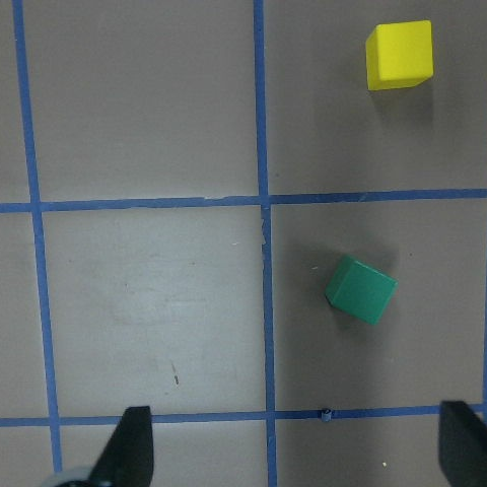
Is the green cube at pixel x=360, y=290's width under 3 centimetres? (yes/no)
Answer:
No
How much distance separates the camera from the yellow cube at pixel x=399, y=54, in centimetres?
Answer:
43
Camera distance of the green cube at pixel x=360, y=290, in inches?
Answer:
18
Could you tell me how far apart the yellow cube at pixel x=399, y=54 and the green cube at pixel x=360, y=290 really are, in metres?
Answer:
0.22
